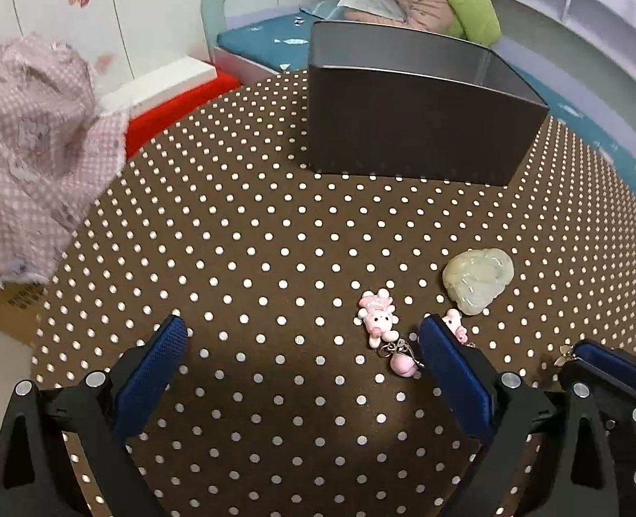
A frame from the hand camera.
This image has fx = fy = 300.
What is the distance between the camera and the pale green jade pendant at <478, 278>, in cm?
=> 12.7 centimetres
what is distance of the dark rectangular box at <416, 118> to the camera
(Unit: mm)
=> 132 millimetres
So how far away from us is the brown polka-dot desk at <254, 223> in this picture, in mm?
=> 150 millimetres
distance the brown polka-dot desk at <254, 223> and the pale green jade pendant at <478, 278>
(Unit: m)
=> 0.117 metres
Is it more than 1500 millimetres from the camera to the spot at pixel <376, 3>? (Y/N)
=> N
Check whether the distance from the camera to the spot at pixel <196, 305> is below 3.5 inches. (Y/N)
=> N
